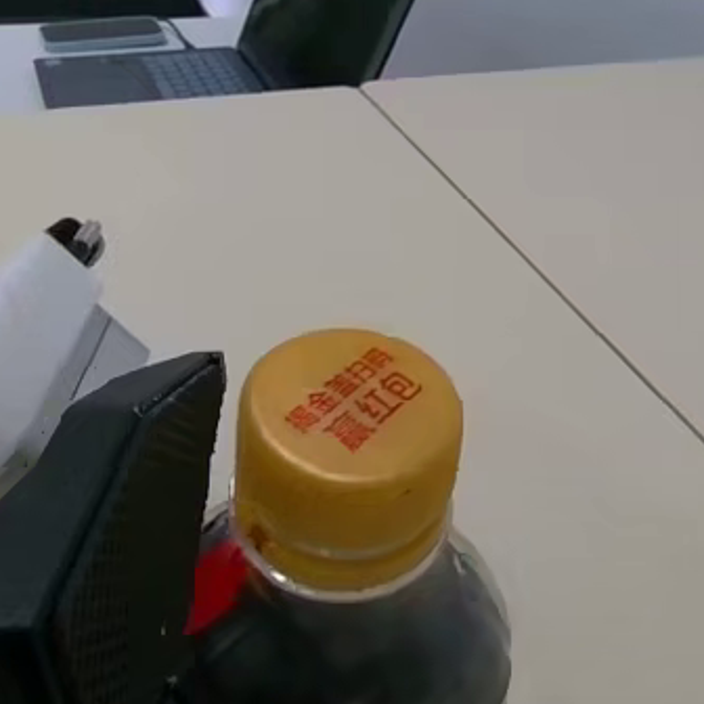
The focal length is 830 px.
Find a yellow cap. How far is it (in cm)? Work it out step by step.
Pixel: (346, 413)
Opposite edges: (337, 590), (357, 329)
Size in pixels = sqrt((357 - 337)^2 + (590 - 329)^2) = 262 px
Physical size: about 3.5 cm
Distance = focal length * physical size / size in pixels = 830 * 3.5 / 262 = 11.1 cm
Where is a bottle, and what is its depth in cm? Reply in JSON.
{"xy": [346, 671], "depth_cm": 11.7}
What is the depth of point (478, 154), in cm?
51.4
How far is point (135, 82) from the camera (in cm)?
93.7
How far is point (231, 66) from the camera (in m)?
0.989
